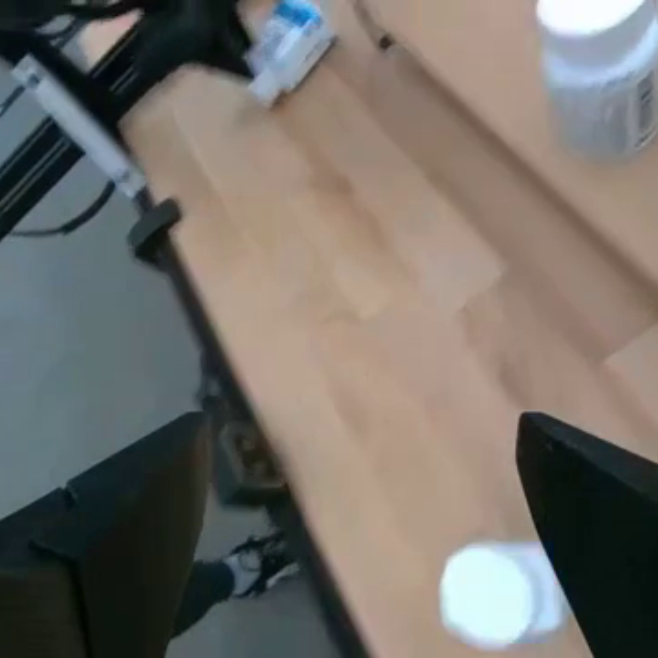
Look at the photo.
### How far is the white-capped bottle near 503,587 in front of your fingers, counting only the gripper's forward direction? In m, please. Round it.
0.09 meters

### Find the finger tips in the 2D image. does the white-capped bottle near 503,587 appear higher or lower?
lower

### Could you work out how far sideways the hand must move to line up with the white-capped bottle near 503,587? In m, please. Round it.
0.07 meters to the right

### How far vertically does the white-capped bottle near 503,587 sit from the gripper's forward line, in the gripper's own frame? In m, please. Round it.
0.12 meters down

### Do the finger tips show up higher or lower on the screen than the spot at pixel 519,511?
higher

